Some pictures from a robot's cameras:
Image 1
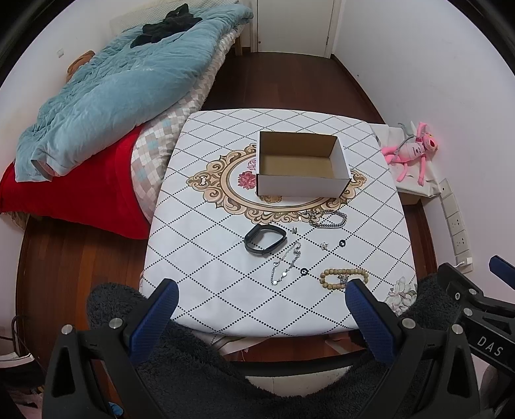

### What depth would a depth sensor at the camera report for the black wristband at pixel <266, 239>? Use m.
0.367

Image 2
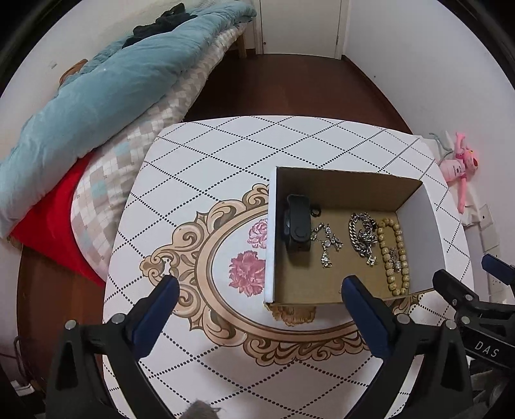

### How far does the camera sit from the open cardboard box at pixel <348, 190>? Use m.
0.194

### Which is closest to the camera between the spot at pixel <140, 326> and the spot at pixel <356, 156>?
spot at pixel <140, 326>

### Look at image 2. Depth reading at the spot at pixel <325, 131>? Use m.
0.295

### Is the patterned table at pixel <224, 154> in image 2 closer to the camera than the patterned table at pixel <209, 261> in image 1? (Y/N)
Y

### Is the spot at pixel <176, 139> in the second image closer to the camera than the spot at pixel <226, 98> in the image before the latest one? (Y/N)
Y

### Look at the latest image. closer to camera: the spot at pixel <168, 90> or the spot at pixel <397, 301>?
spot at pixel <397, 301>

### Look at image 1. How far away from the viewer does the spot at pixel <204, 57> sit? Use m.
0.590

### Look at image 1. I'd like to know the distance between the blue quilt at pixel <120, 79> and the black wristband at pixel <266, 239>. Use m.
0.605

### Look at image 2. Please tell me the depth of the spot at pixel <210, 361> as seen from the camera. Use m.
0.161

